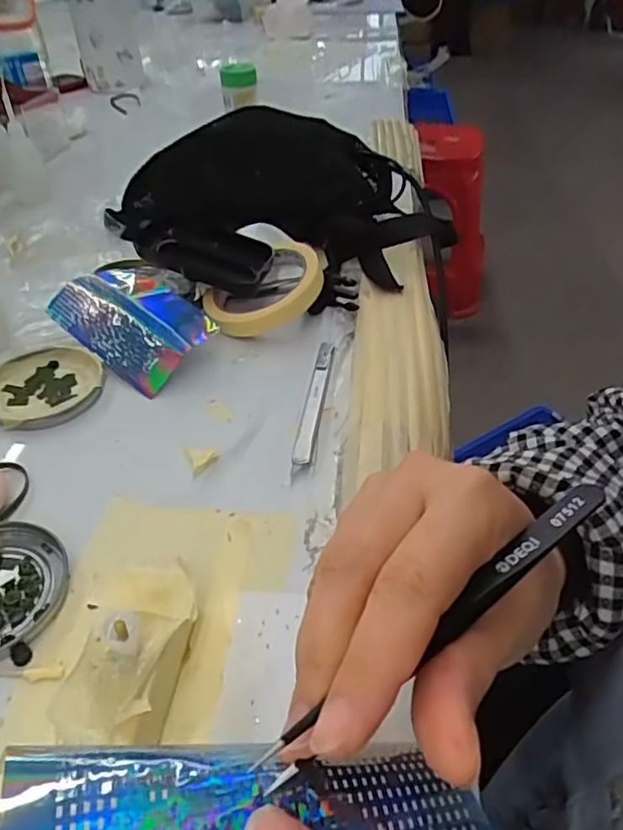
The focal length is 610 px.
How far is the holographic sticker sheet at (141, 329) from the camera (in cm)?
46.6
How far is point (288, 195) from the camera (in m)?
0.530
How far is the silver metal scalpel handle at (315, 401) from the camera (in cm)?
41.3
